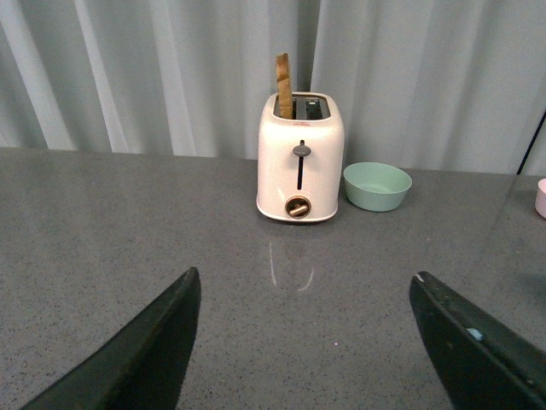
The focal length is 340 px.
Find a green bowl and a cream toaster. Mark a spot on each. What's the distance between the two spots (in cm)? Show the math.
Green bowl: pixel (389, 184), depth ≈ 65.2 cm
Cream toaster: pixel (300, 149), depth ≈ 45.6 cm
Offset across the image ≈ 18.9 cm
Depth offset = 65.2 − 45.6 = 19.6 cm
Straight-line distance = √(offset across the image² + depth offset²) = √(18.9² + 19.6²) = 27.2 cm
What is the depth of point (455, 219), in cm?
58.4
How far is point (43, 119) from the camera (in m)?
0.764
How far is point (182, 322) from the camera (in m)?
0.087
